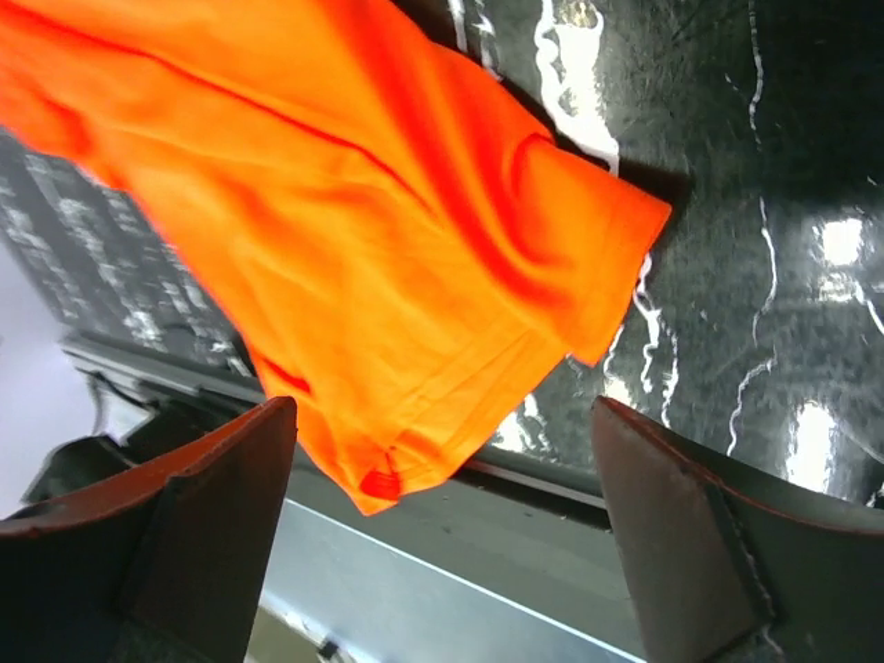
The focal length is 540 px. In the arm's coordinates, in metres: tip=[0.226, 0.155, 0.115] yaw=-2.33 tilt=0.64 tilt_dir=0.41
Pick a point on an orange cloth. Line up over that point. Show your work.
Orange cloth: pixel (401, 242)
Going straight down, the gripper lands at: (573, 274)
Offset right in the picture ≈ -0.082 m
Offset up in the picture ≈ -0.008 m, ignoring height (the point only appears above the landing spot because of the viewpoint)
Picture right, in the arm's axes = (cos(yaw), sin(yaw)) = (cos(-2.33), sin(-2.33)) = (-0.688, -0.725)
Picture up, in the arm's axes = (-sin(yaw), cos(yaw)) = (0.725, -0.688)
Move = offset right × picture right + offset up × picture up = -0.082 × (-0.688, -0.725) + (-0.008) × (0.725, -0.688) = (0.051, 0.065) m
New position = tip + move = (0.226, 0.155) + (0.051, 0.065) = (0.277, 0.220) m
Length of the move = √(0.051² + 0.065²) = 0.083 m
Lined up to begin with (within 0.02 m)? 0.083 ≥ 0.02, so no
